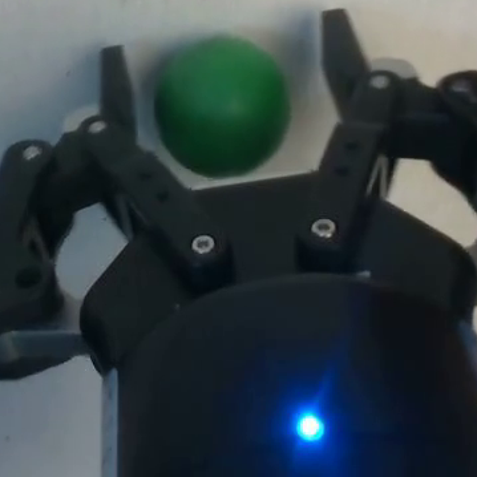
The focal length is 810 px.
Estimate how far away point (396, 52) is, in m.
0.270
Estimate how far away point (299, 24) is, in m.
0.263
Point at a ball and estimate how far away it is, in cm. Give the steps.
Pixel: (222, 105)
Opposite edges: (155, 112), (290, 101)
Size in pixels = √((290 − 155)² + (112 − 101)²) = 135 px
Real size ≈ 4.2 cm
Depth = focal length × real size ÷ size in pixels = 810 × 4.2 ÷ 135 = 25.2 cm
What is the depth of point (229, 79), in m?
0.239
